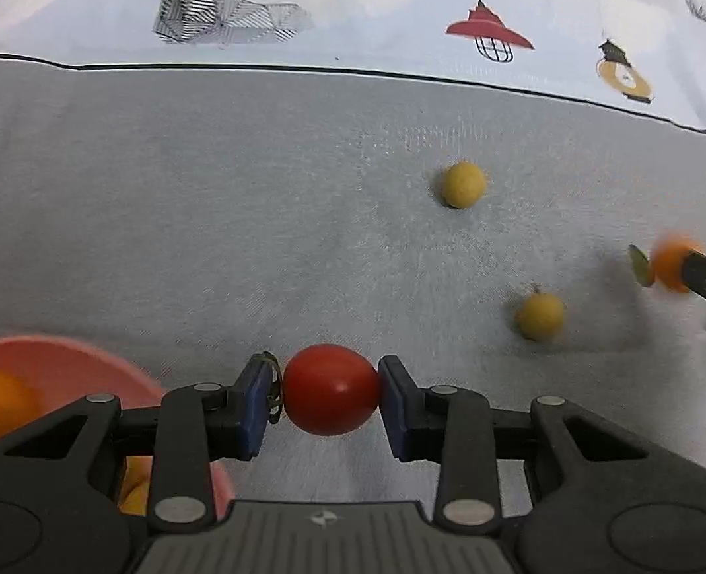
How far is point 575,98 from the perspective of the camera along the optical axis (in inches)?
13.97

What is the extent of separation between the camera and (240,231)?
0.886 ft

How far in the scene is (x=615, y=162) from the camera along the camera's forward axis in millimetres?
332

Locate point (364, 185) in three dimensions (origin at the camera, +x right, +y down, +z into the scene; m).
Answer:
(0.007, -0.061, 0.294)

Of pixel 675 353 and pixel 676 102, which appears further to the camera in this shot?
pixel 676 102

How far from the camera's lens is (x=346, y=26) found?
34.8 cm

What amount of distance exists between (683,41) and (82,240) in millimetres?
600

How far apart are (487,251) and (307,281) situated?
10.8cm

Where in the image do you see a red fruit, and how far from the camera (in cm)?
[333, 390], 13.3 cm

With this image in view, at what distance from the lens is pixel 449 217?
293 mm

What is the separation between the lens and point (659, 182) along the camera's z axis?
1.085 ft

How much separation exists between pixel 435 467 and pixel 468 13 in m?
0.364

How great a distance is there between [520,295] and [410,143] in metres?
0.121

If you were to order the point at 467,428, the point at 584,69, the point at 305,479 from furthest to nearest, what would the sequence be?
the point at 584,69 → the point at 305,479 → the point at 467,428

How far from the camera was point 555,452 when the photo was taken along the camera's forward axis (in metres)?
0.077

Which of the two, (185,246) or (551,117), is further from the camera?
(551,117)

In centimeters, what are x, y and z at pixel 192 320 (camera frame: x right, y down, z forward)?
(-8.3, 1.8, 24.6)

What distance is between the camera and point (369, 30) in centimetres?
35.0
